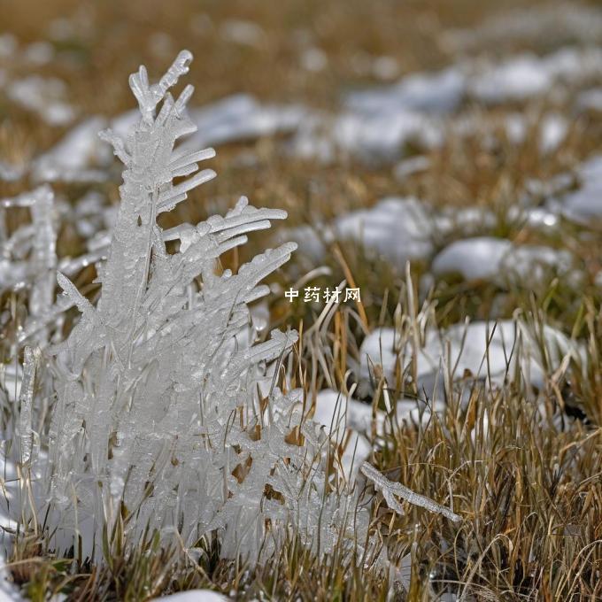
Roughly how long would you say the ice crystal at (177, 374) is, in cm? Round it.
19cm, roughly.

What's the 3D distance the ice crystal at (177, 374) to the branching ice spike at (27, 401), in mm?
Best guess: 61mm.

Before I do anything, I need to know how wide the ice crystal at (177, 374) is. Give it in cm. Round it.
The ice crystal at (177, 374): about 11cm.

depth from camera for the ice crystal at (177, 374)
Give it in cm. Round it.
Its depth is about 49cm.

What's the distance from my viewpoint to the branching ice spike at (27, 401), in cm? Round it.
I'd estimate 50cm.

